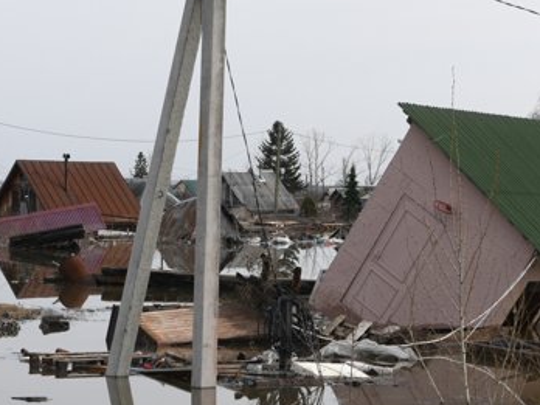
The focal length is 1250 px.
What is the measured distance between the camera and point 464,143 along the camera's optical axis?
22.9 m

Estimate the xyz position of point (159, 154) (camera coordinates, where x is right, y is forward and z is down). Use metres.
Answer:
(-1.24, 14.34, -0.54)

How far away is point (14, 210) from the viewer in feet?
239

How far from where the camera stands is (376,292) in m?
22.1

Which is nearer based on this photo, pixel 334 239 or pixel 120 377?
pixel 120 377

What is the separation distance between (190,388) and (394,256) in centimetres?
788

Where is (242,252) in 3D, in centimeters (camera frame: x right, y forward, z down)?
(-123, 5736, 227)

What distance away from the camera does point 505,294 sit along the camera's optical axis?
20784 millimetres

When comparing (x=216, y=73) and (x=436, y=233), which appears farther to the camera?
(x=436, y=233)

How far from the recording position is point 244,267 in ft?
144

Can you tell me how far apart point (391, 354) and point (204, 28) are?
5.94 meters

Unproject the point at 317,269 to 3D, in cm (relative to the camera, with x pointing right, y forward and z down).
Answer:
(162, 4283, 229)

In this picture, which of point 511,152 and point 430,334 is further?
point 511,152

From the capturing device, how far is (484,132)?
24.6 m

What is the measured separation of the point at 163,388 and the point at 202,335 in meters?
1.31

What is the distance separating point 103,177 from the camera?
72901 mm

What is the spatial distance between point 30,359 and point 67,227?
41689mm

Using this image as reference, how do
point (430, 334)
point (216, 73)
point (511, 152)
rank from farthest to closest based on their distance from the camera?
1. point (511, 152)
2. point (430, 334)
3. point (216, 73)

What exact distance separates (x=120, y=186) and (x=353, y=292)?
2022 inches

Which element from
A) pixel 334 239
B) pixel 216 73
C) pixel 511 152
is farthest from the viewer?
pixel 334 239

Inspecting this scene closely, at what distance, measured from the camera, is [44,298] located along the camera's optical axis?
30.6 m

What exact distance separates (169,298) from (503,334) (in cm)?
1139

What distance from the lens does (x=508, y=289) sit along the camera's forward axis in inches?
820
